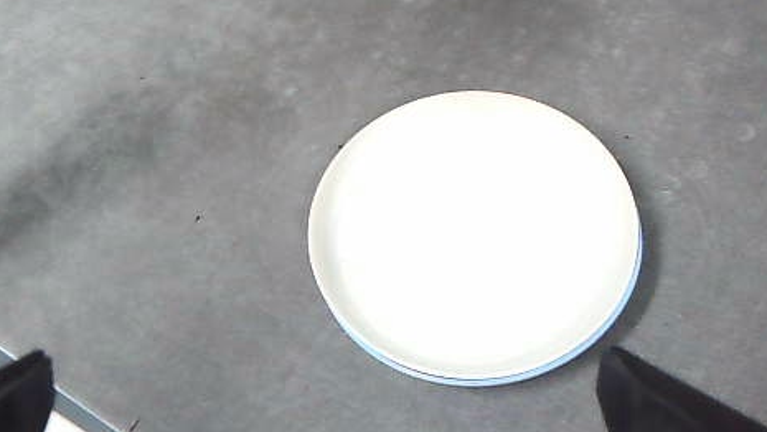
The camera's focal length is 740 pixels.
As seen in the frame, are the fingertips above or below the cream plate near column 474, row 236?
Below
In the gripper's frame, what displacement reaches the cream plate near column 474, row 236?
Right: 0.098 m; down: 0.131 m; forward: 0.340 m
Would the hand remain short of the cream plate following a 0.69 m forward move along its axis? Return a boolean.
False
